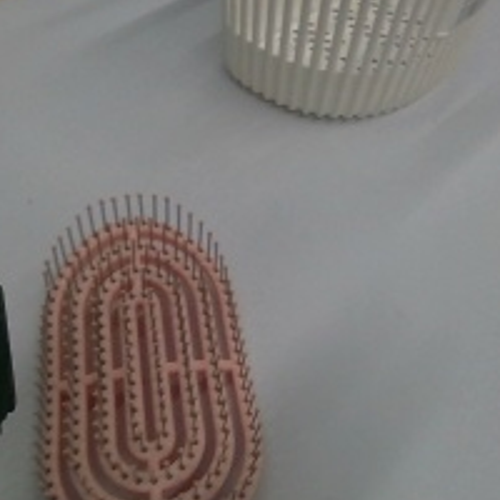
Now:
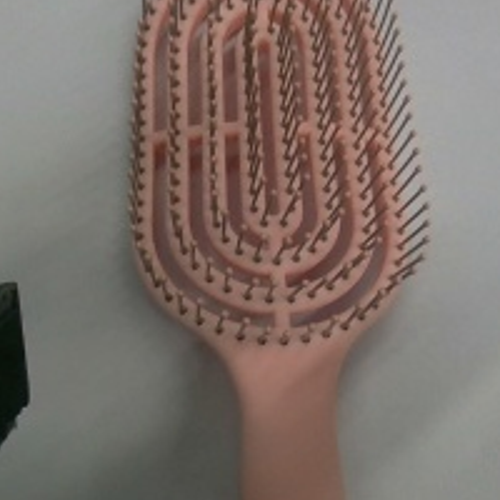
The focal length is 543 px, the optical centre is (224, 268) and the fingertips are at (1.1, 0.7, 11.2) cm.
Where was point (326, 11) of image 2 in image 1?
[185, 276]
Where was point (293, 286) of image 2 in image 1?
[168, 499]
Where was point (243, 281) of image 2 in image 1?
out of view
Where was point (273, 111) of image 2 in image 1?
[148, 356]
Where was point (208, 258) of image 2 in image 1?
[101, 485]
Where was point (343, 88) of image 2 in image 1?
[202, 331]
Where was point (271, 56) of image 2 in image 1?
[145, 314]
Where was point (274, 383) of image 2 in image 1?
out of view
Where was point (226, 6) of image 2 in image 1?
[110, 280]
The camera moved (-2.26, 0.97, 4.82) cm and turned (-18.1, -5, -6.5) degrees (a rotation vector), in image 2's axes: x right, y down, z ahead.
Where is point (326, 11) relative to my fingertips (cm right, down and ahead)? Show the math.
Match in image 1: (185, 276)
Lens distortion: small
With the camera's turn undone = (185, 276) rotated by (18.1, 5, 6.5) degrees = (241, 98)
Parallax in y = 98 - 11 = 87 px
Pixels from centre = 98 - 268 = -170 px
Depth = (focal length * move down - pixels from centre * move ahead) / parallax = (543 * 0.97 - (-170) * 4.82) / 87 = (526.71 - (-819.4)) / 87 = 1346.11 / 87 = 15.5 cm
Right of the camera = (x - centre x) * depth / focal length = (326 - 224) * 15.5 / 543 = 2.9 cm
Down from the camera = (y - centre y) * depth / focal length = (11 - 268) * 15.5 / 543 = -7.3 cm
From the fingertips = (right, down, depth) - fingertips = (2.9, -7.3, 15.5) - (1.1, 0.7, 11.2) = (1.8, -8.0, 4.3) cm
Between the fingers? no
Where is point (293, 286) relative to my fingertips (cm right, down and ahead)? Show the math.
Match in image 1: (168, 499)
Lens distortion: small
With the camera's turn undone = (168, 499) rotated by (18.1, 5, 6.5) degrees = (204, 310)
Parallax in x = 204 - 293 = -89 px
Pixels from centre = 204 - 224 = -20 px
Depth = (focal length * move right - pixels from centre * move ahead) / parallax = (543 * (-2.26) - (-20) * 4.82) / (-89) = (-1227.18 - (-96.4)) / (-89) = -1130.78 / (-89) = 12.7 cm
Right of the camera = (x - centre x) * depth / focal length = (293 - 224) * 12.7 / 543 = 1.6 cm
Down from the camera = (y - centre y) * depth / focal length = (286 - 268) * 12.7 / 543 = 0.4 cm
From the fingertips = (right, down, depth) - fingertips = (1.6, 0.4, 12.7) - (1.1, 0.7, 11.2) = (0.5, -0.3, 1.5) cm
Between the fingers? maybe
